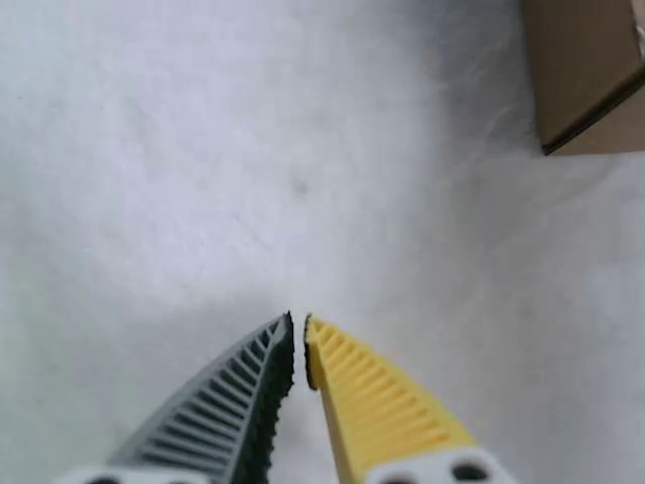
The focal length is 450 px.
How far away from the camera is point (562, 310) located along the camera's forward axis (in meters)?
0.15

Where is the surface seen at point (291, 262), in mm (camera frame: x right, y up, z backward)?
(-11, -6, -154)

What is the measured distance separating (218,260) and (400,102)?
0.09 meters

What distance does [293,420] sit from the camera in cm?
14.5

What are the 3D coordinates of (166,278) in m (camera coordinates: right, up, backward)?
(-0.054, -0.012, -0.154)

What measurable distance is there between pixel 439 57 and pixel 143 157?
111 millimetres

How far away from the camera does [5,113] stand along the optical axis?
0.17 meters

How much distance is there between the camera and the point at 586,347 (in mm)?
146

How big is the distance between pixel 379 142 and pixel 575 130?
0.198 feet

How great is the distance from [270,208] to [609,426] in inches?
5.08

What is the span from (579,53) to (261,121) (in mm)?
101

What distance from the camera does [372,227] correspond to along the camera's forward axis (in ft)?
0.51

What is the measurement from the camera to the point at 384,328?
0.489ft

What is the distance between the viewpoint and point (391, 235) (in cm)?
15.4

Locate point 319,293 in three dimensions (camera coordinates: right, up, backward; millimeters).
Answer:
(-2, -17, -152)

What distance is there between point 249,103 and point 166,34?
0.04m

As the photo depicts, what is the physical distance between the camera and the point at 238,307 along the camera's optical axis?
0.497ft

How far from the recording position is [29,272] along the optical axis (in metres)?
0.16
